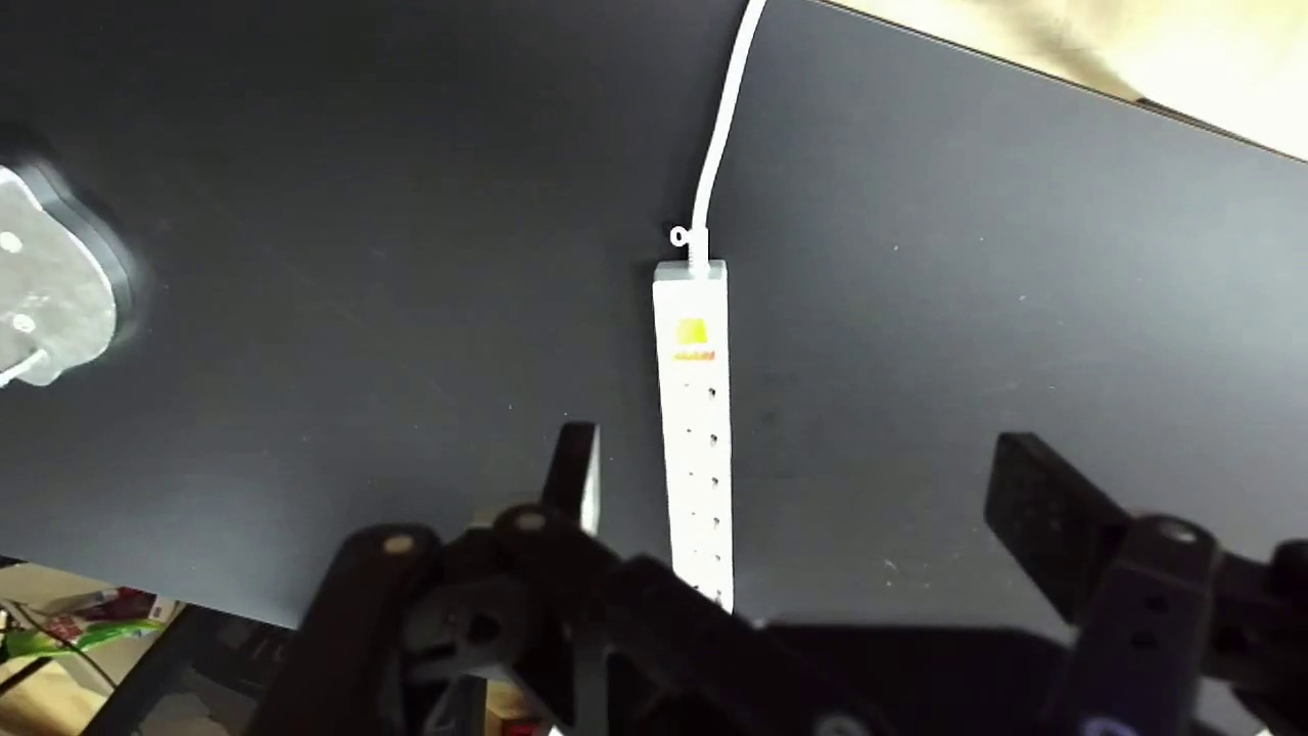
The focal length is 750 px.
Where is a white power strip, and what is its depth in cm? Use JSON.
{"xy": [688, 292], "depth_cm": 50.4}
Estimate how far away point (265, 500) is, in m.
0.688
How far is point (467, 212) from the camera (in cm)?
52.9
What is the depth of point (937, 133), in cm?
47.5
